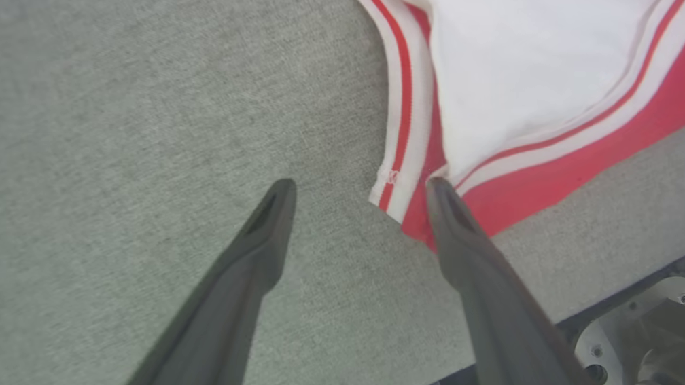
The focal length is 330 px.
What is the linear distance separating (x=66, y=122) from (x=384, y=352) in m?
0.165

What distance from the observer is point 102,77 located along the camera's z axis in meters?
0.136

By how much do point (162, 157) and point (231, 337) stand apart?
0.308 feet

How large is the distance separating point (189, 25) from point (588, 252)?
201 millimetres

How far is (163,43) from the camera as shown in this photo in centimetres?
13.3

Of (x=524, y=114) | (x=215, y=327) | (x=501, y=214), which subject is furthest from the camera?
(x=501, y=214)

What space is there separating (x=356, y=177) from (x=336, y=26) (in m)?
0.061

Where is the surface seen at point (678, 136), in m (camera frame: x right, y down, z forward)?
(0.154, -0.025, 0.131)

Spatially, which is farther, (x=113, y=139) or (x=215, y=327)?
(x=113, y=139)

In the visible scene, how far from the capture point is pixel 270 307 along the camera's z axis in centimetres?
14.8

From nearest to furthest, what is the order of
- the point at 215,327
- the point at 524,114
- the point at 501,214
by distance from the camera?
the point at 215,327 < the point at 524,114 < the point at 501,214

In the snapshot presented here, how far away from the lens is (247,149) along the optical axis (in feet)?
0.446

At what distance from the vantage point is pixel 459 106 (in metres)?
0.115

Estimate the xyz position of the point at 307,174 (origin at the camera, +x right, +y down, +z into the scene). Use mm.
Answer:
(-14, -7, 137)

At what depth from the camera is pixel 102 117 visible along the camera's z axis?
5.42 inches

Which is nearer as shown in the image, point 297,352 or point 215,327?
point 215,327

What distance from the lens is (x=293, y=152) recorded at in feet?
0.445

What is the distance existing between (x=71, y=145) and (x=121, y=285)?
6.0cm

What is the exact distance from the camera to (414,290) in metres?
0.147

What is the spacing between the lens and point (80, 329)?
0.150 m

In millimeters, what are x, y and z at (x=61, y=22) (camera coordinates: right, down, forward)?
(-115, -70, 136)

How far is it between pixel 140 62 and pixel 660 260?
0.827 feet
